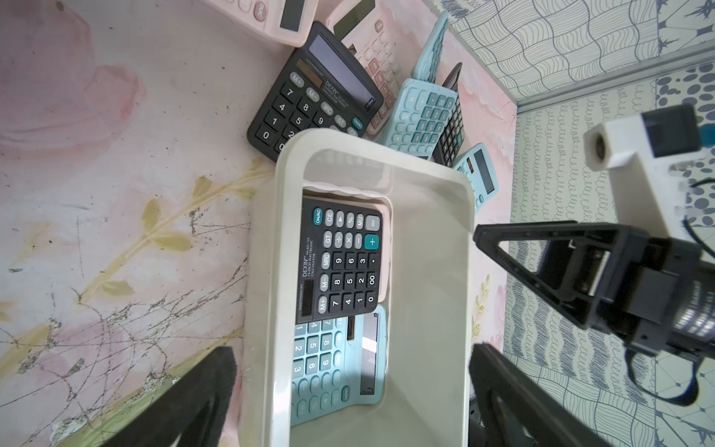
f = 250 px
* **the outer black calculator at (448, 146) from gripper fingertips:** 0.44 m
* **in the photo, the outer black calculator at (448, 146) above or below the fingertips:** above
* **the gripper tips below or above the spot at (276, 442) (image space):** above
